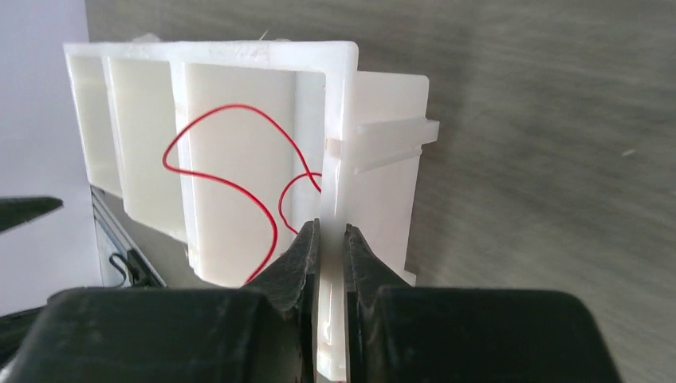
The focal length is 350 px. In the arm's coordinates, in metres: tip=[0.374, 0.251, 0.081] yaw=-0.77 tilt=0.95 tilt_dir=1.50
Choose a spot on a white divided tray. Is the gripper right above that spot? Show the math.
White divided tray: pixel (348, 112)
Spot straight below the gripper: (394, 210)
Gap right in the image ≈ 0.019 m (measured in the arm's xy plane; from this camera angle, the point appears left of the landing spot)
Gap up in the image ≈ 0.049 m
Image right, in the arm's axes = (cos(yaw), sin(yaw)) = (cos(-0.77), sin(-0.77)) = (0.718, -0.696)
Image up, in the arm's axes = (-sin(yaw), cos(yaw)) = (0.696, 0.718)
Move = gap right × image right + gap up × image up = 0.019 × (0.718, -0.696) + 0.049 × (0.696, 0.718) = (0.048, 0.022) m
New position = tip + move = (0.374, 0.251) + (0.048, 0.022) = (0.422, 0.273) m
Distance to move = √(0.048² + 0.022²) = 0.053 m
Lined up (within 0.02 m)? 0.053 ≥ 0.02, so no
